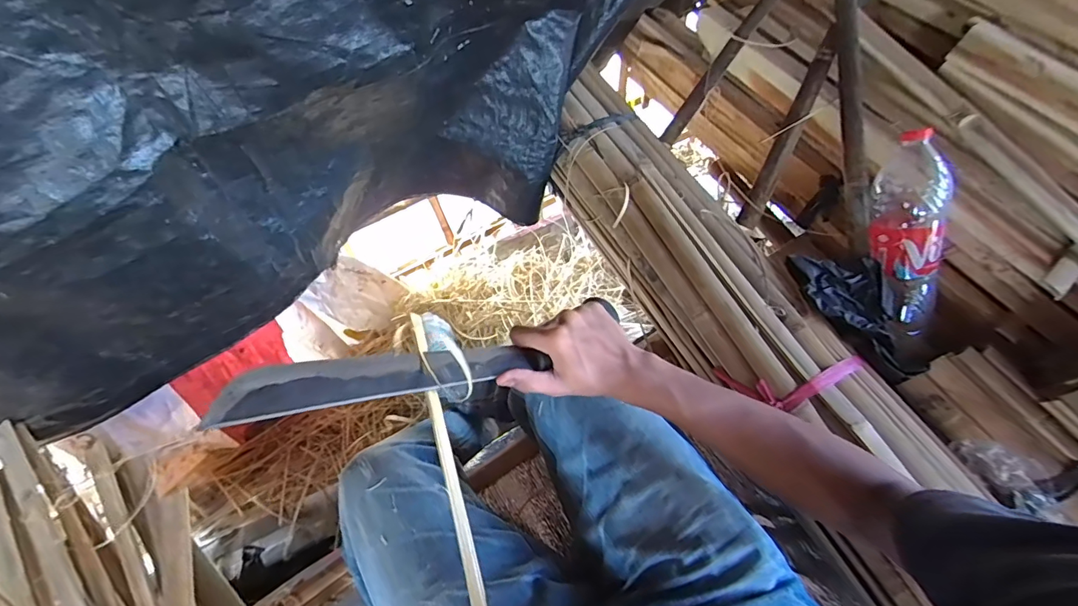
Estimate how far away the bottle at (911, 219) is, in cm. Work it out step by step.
Edge pixels: (931, 128), (897, 324)
True size ≈ 28.3 cm
Size in pixels = √((931 − 897)² + (324 − 128)²) = 199 px
Focal length ≈ 460 px
Depth = focal length × true size ÷ size in pixels = 460 × 28.3 ÷ 199 = 65.4 cm
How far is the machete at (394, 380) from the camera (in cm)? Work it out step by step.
Edge pixels: (209, 406), (548, 355)
True size ≈ 32.4 cm
Size in pixels = √((548 − 209)² + (406 − 355)²) = 343 px
Depth = focal length × true size ÷ size in pixels = 460 × 32.4 ÷ 343 = 43.5 cm
